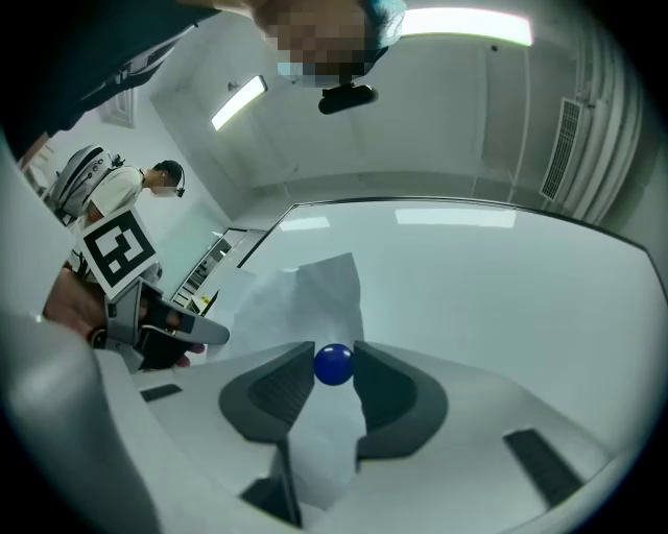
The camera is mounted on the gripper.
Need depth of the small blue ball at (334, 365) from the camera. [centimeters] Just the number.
10.0
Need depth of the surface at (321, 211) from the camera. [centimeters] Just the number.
44.5
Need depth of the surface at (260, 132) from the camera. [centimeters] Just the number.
202.8
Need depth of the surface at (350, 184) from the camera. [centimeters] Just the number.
232.9
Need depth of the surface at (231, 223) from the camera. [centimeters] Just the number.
322.3
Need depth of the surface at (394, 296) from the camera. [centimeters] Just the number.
20.8
